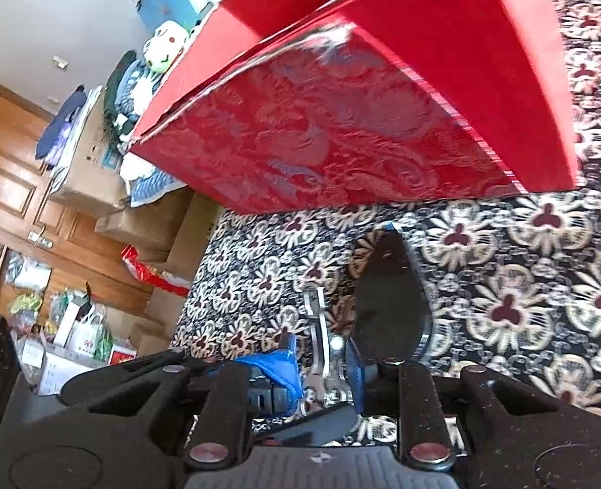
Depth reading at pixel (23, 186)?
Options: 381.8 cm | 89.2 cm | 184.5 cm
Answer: 184.5 cm
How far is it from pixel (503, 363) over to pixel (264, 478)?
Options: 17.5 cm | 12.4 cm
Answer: 12.4 cm
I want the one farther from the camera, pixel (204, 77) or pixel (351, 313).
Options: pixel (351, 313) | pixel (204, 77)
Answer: pixel (204, 77)
